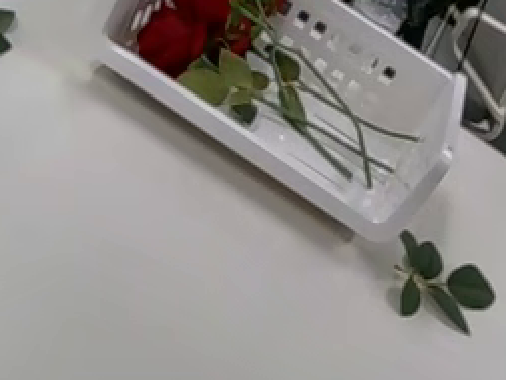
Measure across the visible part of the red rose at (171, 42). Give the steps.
Physical span ≈ 6.1 cm
Endpoints: (143, 28), (197, 55)
Apparent span = sqrt((197 - 143)^2 + (55 - 28)^2) = 60 px
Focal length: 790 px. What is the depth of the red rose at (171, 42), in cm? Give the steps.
Depth = focal length * physical span / apparent span = 790 * 6.1 / 60 = 80.3 cm
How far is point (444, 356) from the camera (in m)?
0.698
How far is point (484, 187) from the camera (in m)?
1.016
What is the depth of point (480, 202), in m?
0.977
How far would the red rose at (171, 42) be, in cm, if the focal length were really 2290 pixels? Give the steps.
Depth = focal length * physical span / apparent span = 2290 * 6.1 / 60 = 232.8 cm
